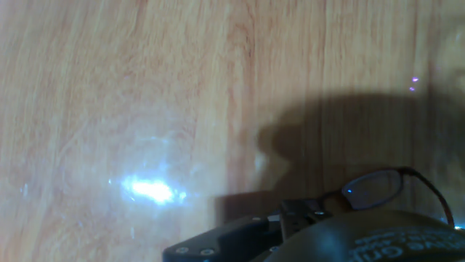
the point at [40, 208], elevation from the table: 0.000m
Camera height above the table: 0.260m
